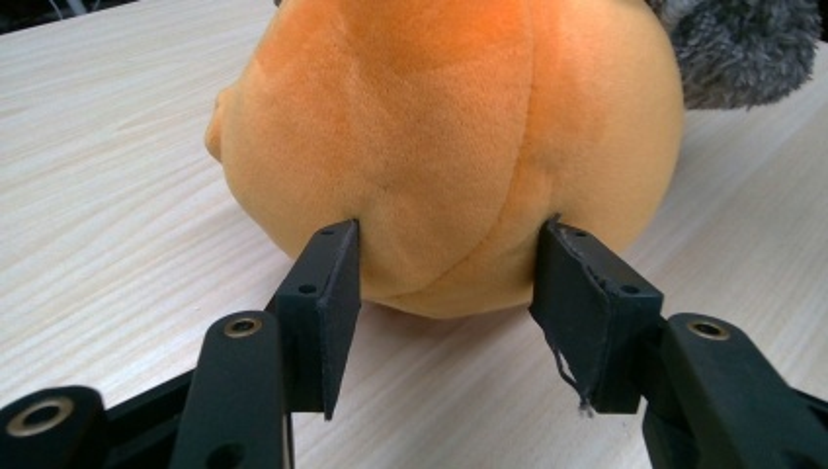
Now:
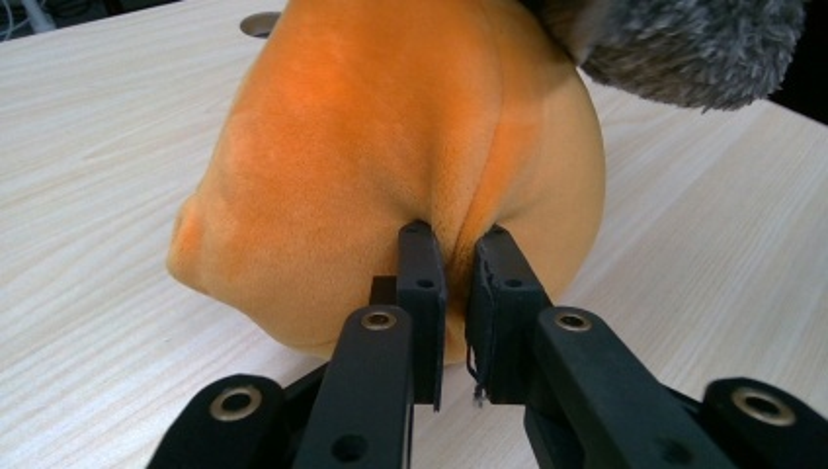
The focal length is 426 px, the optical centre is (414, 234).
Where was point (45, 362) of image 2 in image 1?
[73, 329]
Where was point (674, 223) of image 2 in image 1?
[763, 188]
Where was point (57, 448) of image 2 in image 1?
hidden
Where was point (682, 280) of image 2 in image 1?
[779, 249]
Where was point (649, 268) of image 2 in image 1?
[737, 236]
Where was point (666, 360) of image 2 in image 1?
[770, 339]
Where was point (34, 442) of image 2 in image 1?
hidden
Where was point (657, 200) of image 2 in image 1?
[739, 163]
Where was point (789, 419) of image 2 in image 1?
on the gripper
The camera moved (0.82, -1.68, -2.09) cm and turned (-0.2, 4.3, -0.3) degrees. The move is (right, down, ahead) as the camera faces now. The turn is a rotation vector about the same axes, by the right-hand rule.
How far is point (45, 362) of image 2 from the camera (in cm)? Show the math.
In image 1: (73, 329)
Lens distortion: small
Corrected for the turn = (73, 329) rotated by (0.2, -4.3, 0.3) degrees = (17, 332)
Parallax in y = 332 - 362 = -30 px
Pixels from centre = 332 - 234 = 98 px
Depth = (focal length × move down - pixels from centre × move ahead) / parallax = (426 × (-1.68) - 98 × (-2.09)) / (-30) = (-715.68 - (-204.82)) / (-30) = -510.86 / (-30) = 17.0 cm
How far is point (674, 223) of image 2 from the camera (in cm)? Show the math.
In image 1: (763, 188)
Lens distortion: small
Corrected for the turn = (763, 188) rotated by (0.2, -4.3, 0.3) degrees = (713, 191)
Parallax in x = 713 - 674 = 39 px
Pixels from centre = 713 - 414 = 299 px
Depth = (focal length × move right - pixels from centre × move ahead) / parallax = (426 × 0.82 - 299 × (-2.09)) / 39 = (349.32 - (-624.91)) / 39 = 974.23 / 39 = 25.0 cm
